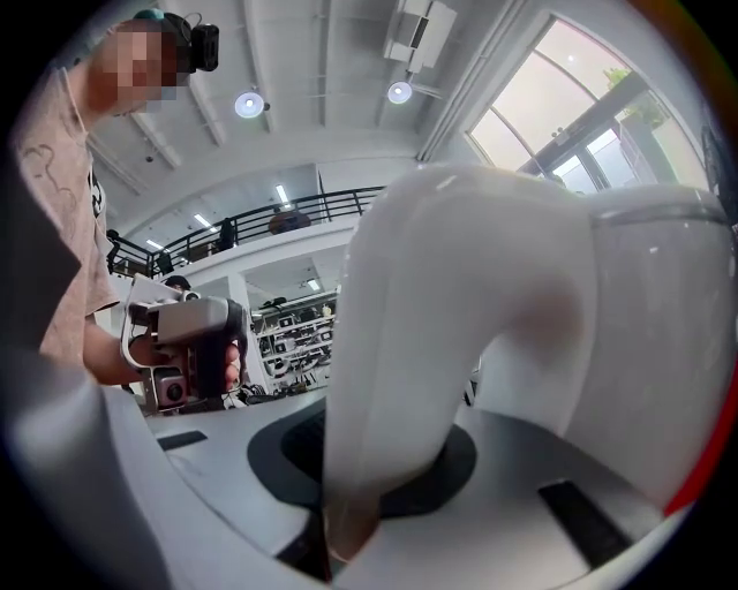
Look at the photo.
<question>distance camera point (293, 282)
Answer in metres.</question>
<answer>3.82m.</answer>
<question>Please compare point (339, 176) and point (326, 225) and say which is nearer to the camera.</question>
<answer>The closer one is point (326, 225).</answer>
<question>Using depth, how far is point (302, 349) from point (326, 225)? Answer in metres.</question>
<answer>Around 1.94m, point to point.</answer>
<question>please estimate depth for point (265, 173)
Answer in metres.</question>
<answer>3.13m.</answer>
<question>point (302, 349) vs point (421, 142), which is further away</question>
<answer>The more distant is point (421, 142).</answer>
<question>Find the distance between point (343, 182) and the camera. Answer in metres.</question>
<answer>Estimated at 3.05m.</answer>
